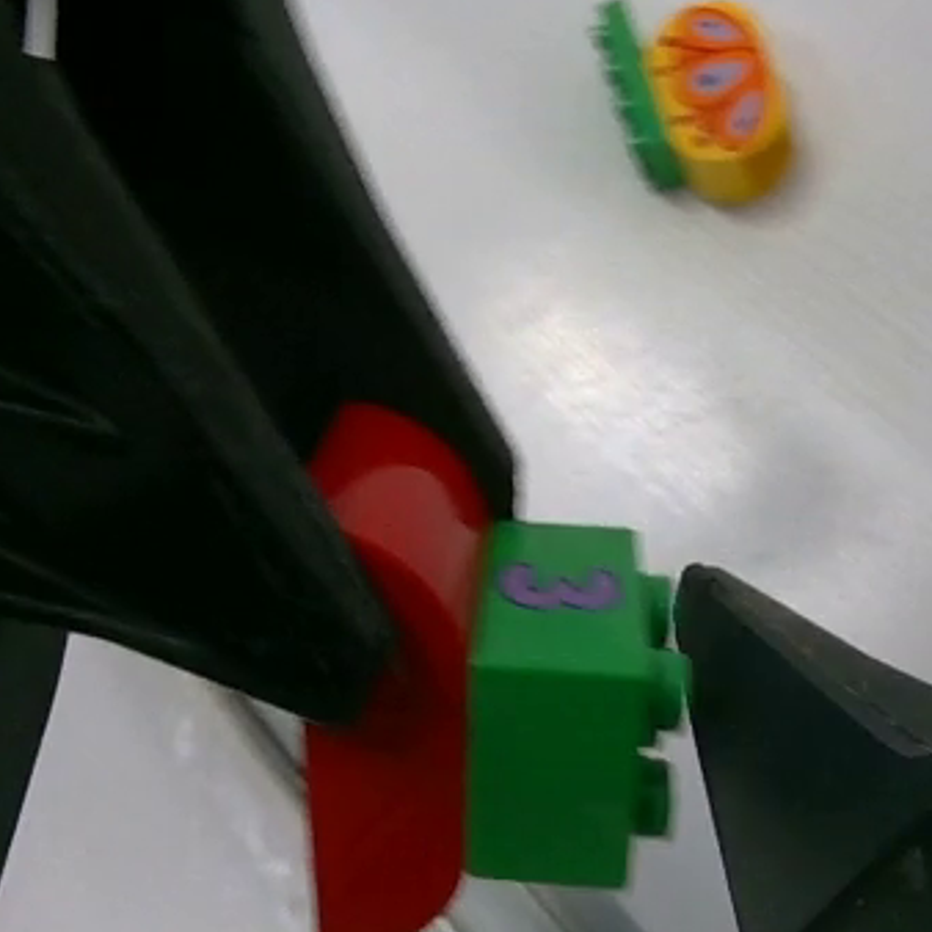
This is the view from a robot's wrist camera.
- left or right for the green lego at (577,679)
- Right
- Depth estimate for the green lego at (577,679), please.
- About 4.4 inches
